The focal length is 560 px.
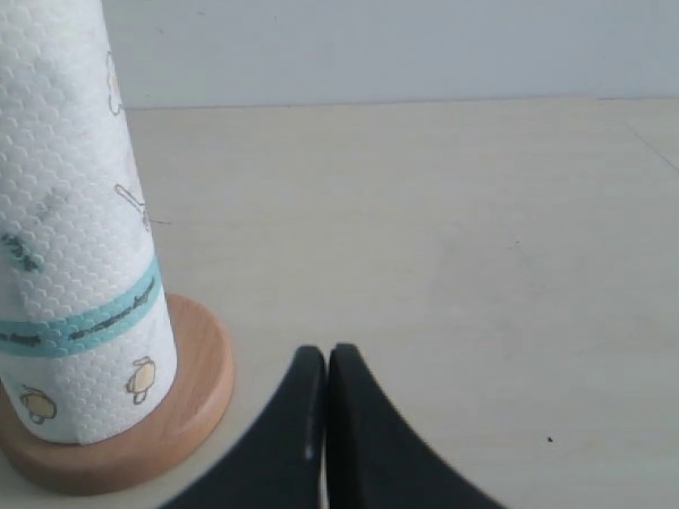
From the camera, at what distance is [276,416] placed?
8.7cm

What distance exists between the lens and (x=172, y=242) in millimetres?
450

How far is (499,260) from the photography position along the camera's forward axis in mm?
429

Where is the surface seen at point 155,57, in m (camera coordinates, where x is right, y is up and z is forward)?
(-0.208, 0.223, 0.626)

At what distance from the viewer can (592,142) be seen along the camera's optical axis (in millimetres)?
587

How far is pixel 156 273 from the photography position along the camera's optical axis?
0.262 metres

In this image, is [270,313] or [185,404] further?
[270,313]

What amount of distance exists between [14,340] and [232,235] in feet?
0.778

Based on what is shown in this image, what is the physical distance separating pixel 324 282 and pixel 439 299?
0.272 feet

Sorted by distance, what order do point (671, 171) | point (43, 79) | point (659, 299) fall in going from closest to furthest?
point (43, 79) → point (659, 299) → point (671, 171)

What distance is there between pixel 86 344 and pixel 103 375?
0.023 metres

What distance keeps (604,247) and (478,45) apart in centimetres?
30.6

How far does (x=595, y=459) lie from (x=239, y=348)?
0.690 feet

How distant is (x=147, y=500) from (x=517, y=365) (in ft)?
0.721

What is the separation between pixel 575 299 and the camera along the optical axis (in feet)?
1.291

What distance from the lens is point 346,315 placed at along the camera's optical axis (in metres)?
0.381

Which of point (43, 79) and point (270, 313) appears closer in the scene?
point (43, 79)

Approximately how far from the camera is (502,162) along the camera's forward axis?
21.79 inches

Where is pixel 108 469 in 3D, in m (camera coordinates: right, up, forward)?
(-0.113, -0.105, 0.277)

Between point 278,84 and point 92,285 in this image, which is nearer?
point 92,285

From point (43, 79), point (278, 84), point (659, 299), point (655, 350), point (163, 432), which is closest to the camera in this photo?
point (43, 79)

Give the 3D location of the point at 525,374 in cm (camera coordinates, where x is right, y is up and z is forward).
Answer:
(11.1, -7.2, 34.1)

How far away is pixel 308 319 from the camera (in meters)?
0.379
